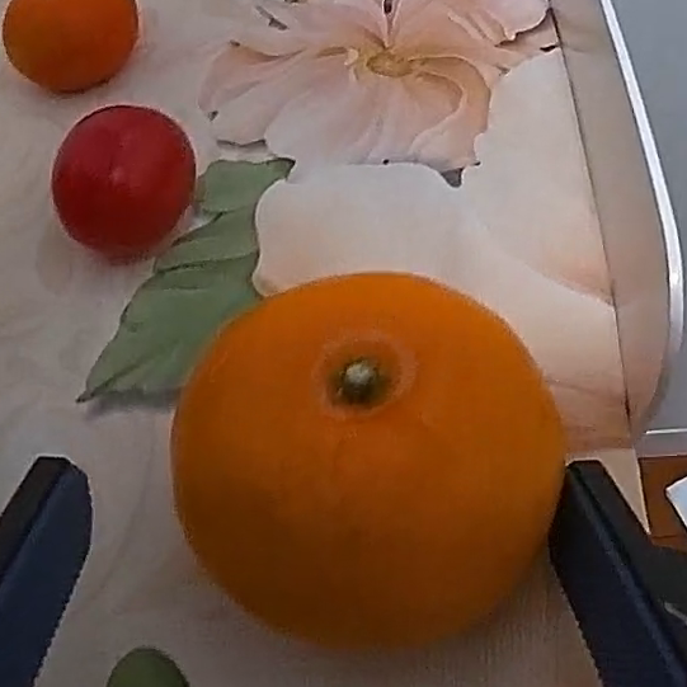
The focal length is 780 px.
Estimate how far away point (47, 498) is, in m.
0.097
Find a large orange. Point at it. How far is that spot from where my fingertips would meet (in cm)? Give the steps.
Where the fingertips would meet: at (318, 487), depth: about 12.9 cm
Large orange: at (363, 436), depth: about 9.2 cm
Forward = object depth - fingertip depth = 9.2 - 12.9 = -3.7 cm
Right of the fingertips: about 0.5 cm
Down from the fingertips: about -1.7 cm
Distance = sqrt(forward^2 + right^2 + down^2) = sqrt((-3.7)^2 + 0.5^2 + (-1.7)^2) = 4.1 cm
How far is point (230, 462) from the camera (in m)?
0.097
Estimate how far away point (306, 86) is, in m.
0.193
